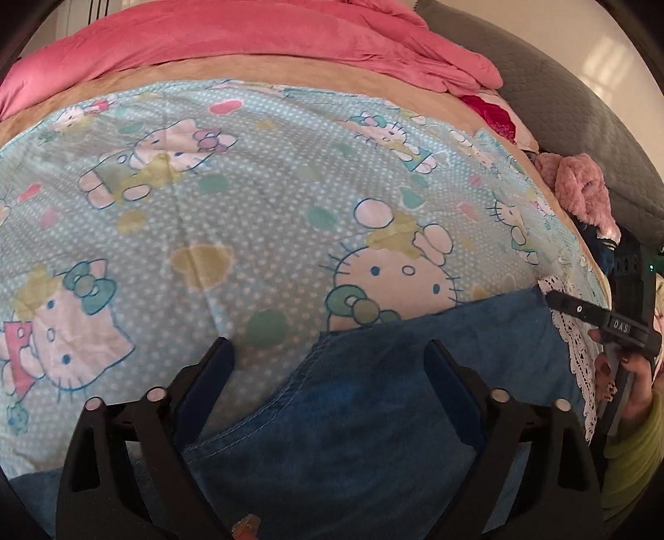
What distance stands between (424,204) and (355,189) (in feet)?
0.229

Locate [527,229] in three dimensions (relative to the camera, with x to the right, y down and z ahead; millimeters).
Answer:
(290, -65, 285)

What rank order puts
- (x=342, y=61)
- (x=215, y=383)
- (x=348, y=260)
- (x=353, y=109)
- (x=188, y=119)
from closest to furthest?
(x=215, y=383)
(x=348, y=260)
(x=188, y=119)
(x=353, y=109)
(x=342, y=61)

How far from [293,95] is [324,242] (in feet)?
0.721

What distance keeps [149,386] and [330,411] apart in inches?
3.29

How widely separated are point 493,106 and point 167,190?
116.9 centimetres

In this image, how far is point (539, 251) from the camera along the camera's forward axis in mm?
265

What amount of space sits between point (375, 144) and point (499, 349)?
0.221m

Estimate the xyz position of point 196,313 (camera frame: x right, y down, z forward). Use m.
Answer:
(-0.064, 0.019, 0.110)

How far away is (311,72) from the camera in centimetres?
33.6

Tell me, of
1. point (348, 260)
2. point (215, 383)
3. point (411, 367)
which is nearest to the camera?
point (215, 383)

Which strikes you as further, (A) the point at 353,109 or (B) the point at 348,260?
(A) the point at 353,109

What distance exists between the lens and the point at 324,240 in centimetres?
15.6

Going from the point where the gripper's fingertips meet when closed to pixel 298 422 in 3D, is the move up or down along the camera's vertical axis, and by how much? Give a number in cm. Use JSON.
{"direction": "down", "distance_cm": 2.9}

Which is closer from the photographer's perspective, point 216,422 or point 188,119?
point 216,422

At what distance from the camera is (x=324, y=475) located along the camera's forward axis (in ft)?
0.273

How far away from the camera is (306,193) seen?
0.170 m

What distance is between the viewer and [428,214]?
20.6 centimetres

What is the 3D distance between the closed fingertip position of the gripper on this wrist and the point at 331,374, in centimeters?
2.3

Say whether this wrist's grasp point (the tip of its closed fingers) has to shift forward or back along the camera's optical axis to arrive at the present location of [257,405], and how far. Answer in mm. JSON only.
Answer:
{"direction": "back", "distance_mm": 31}

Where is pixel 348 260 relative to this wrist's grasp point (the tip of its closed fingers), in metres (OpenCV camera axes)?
(0.012, -0.042, 0.023)

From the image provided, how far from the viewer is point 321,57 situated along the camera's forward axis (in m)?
0.419

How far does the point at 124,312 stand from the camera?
0.313 ft

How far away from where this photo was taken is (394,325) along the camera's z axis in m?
0.132

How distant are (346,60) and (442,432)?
689 mm

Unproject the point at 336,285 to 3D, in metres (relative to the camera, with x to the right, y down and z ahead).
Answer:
(0.004, 0.007, 0.143)

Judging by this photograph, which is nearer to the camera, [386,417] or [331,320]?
[386,417]
